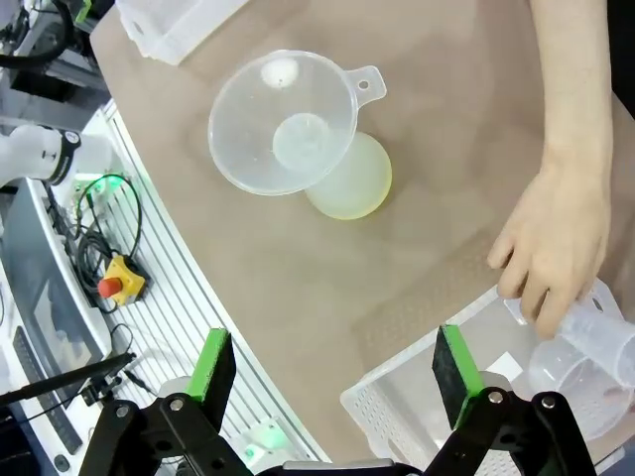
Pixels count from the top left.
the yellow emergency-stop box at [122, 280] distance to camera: 0.646 metres
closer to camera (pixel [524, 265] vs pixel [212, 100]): Pixel [524, 265]
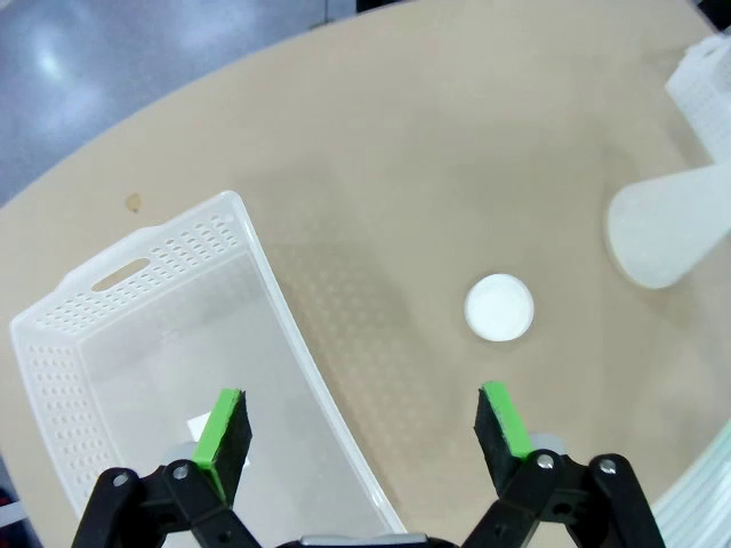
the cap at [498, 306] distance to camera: 0.320 metres
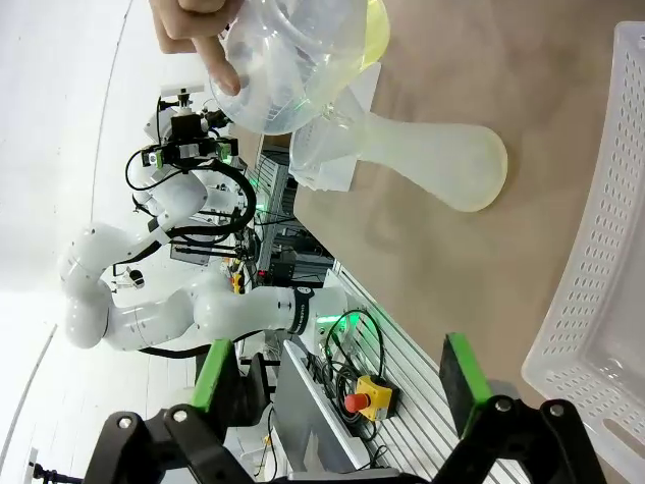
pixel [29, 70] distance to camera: 3.293 metres
